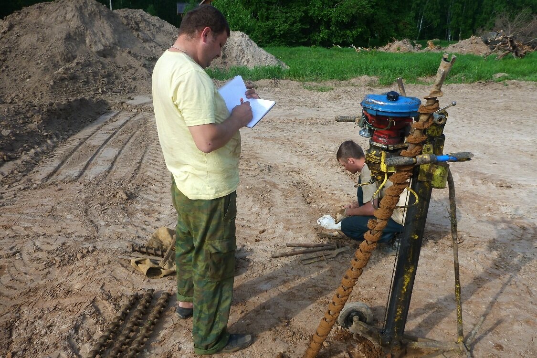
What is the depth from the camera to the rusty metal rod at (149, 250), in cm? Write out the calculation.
Edges: (127, 246), (165, 253)
Actual size across the view ≈ 37.9 cm
Apparent size = sqrt((165 - 127)^2 + (253 - 246)^2) = 39 px
Focal length ≈ 390 px
Depth = focal length * actual size / apparent size = 390 * 37.9 / 39 = 379.0 cm
